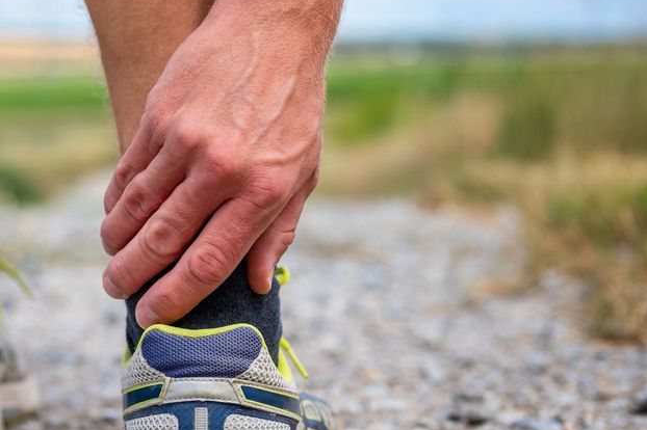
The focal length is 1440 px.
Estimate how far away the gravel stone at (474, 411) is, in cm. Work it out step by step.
Endpoints: (447, 412), (496, 412)
Physical span ≈ 3.0 cm
Span in the image = 496 - 447 = 49 px
Depth = focal length * physical span / span in the image = 1440 * 3.0 / 49 = 88.2 cm
